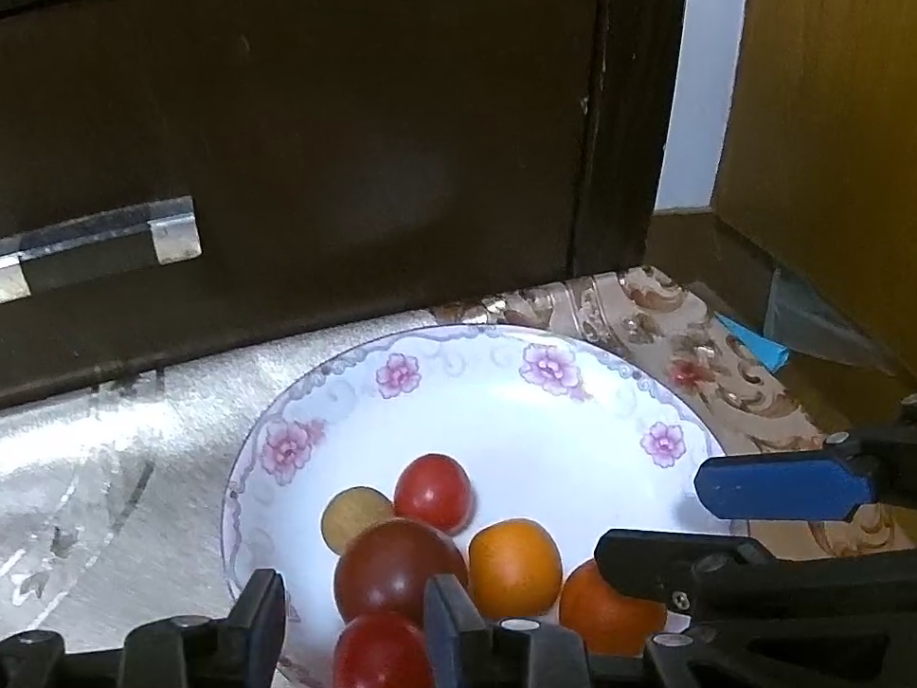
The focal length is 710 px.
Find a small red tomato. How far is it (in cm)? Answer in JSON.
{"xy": [434, 492], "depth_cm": 23.9}
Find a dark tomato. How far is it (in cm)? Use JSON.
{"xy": [398, 573], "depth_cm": 20.1}
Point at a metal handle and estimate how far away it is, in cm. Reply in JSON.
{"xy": [90, 247], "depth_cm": 25.2}
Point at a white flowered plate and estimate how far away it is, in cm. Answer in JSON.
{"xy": [539, 373], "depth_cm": 28.7}
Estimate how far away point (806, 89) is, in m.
0.612
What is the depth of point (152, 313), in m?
0.296
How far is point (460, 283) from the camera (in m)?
0.332
